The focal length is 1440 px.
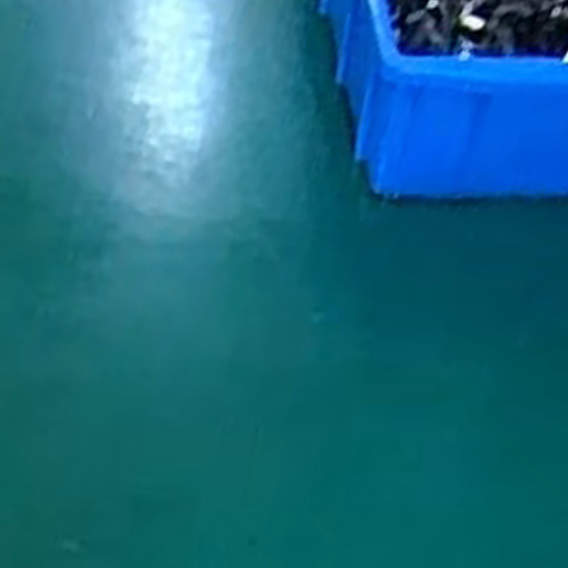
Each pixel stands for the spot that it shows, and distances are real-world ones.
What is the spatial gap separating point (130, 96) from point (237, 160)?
5.3cm

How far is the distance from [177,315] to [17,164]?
0.092 m

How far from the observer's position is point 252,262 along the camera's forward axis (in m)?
0.508

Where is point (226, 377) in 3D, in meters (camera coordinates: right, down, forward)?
(-0.019, 0.030, 0.466)

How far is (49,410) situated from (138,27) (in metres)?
0.207

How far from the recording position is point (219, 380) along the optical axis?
1.526ft

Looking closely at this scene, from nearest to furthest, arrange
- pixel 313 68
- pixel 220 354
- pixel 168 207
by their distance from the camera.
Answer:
pixel 220 354 < pixel 168 207 < pixel 313 68

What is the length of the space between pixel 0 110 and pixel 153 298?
11.0 centimetres

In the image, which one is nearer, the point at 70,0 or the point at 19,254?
the point at 19,254

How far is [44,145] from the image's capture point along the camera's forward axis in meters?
0.535

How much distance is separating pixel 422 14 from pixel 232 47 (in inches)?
3.44

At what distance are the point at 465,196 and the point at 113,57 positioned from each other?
0.151 metres

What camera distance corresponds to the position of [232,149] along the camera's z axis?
550 millimetres

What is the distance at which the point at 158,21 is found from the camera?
0.604 meters

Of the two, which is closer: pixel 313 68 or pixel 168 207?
pixel 168 207

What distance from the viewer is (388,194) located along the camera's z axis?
1.760ft

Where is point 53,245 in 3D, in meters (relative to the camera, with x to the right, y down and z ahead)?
(-0.080, -0.013, 0.497)

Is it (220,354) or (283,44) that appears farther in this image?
(283,44)

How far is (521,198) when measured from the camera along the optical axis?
54.4 centimetres

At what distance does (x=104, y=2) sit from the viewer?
1.988 ft

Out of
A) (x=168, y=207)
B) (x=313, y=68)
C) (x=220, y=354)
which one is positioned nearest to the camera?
(x=220, y=354)

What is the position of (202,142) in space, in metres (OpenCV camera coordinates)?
(-0.031, -0.054, 0.553)

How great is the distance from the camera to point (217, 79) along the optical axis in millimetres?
581
